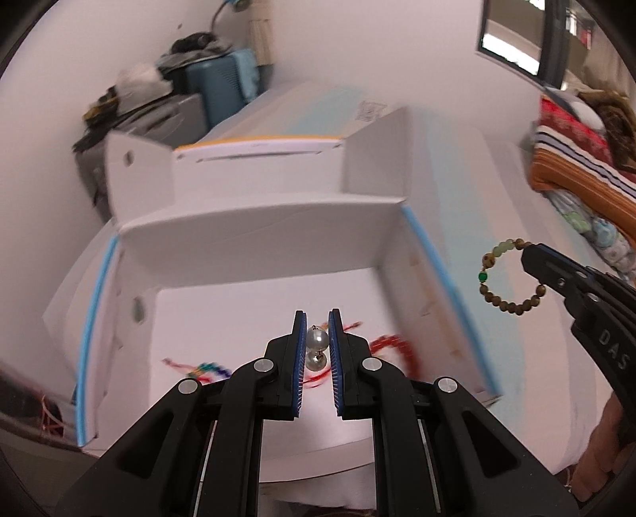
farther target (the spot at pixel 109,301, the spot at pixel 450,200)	The spot at pixel 450,200.
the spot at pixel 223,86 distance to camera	71.0 centimetres.
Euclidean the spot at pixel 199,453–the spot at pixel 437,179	67.0 centimetres.
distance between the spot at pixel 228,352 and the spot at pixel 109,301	14.4 centimetres.
